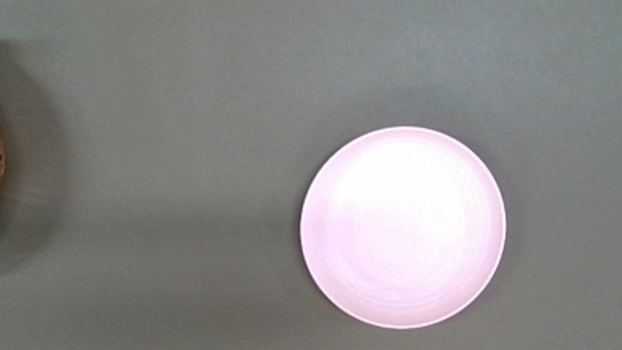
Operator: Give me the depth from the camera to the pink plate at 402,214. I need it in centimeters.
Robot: 61.1
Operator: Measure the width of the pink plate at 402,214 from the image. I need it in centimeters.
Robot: 19.6
